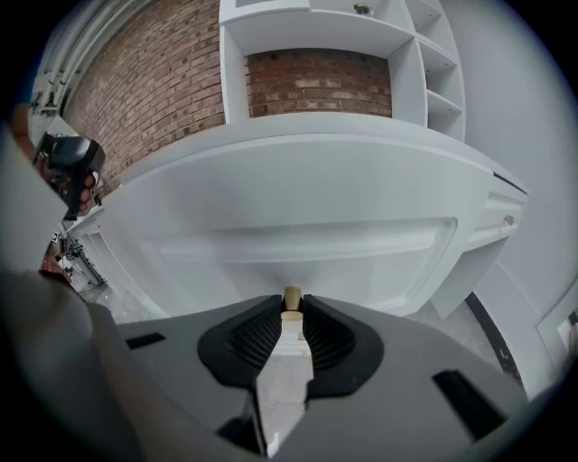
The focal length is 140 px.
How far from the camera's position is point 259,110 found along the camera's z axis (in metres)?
0.550

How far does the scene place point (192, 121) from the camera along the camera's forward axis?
21.58 inches

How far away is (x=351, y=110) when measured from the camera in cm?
53.5

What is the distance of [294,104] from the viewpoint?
534 mm

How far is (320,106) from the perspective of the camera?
1.756ft
